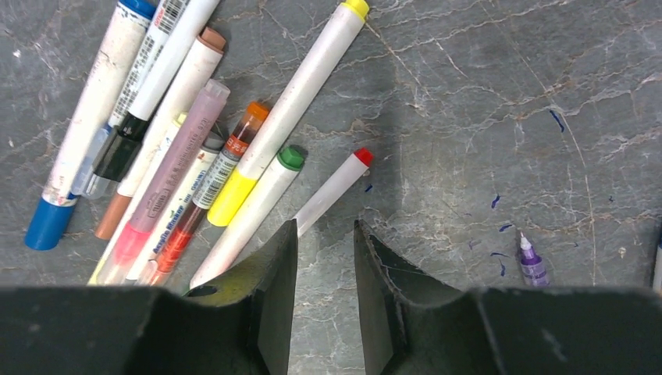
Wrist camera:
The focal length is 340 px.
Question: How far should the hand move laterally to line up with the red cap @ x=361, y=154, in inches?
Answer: Right 0.7 inches.

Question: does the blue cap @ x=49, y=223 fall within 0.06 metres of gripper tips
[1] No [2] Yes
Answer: 1

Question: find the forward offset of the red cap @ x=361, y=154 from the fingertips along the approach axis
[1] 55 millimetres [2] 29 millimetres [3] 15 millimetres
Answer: 2

